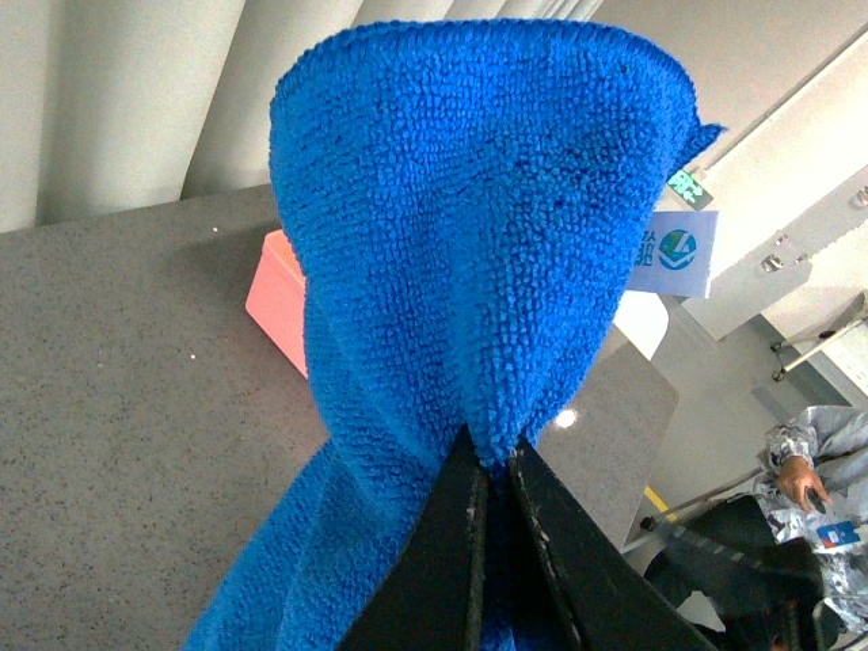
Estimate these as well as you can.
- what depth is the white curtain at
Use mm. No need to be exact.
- 473 millimeters
